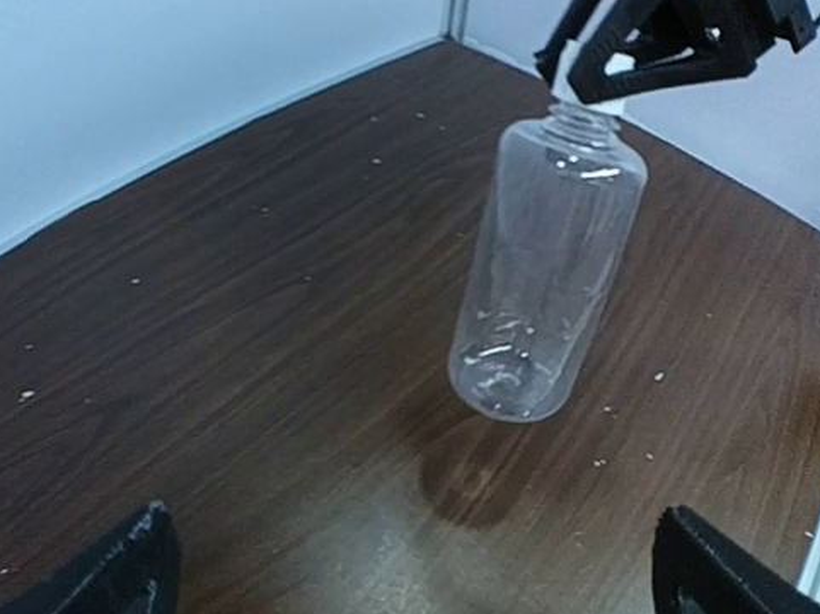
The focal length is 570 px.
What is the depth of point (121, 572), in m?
0.072
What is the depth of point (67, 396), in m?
0.374
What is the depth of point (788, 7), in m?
0.181
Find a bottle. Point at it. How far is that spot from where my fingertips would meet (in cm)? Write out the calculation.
Where the fingertips would meet: pixel (416, 546), depth ≈ 9.3 cm
Bottle: pixel (568, 188), depth ≈ 23.2 cm
Ahead = object depth - fingertip depth = 23.2 - 9.3 = 13.9 cm
Right of the fingertips ≈ 6.5 cm
Down from the fingertips ≈ -7.8 cm
Distance = √(ahead² + right² + down²) = √(13.9² + 6.5² + (-7.8)²) = 17.2 cm
